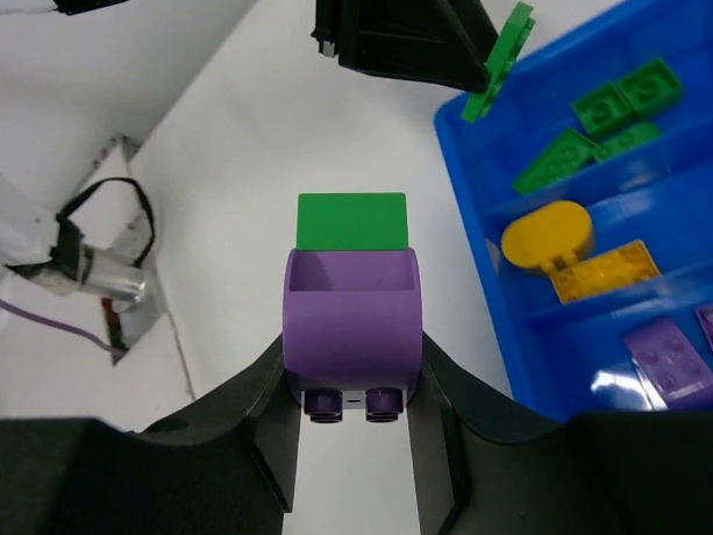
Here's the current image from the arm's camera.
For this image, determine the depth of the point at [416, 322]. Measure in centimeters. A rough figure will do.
11 cm
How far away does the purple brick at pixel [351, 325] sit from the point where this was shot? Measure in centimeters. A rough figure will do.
10 cm
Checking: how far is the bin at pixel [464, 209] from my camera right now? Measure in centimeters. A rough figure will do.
32 cm
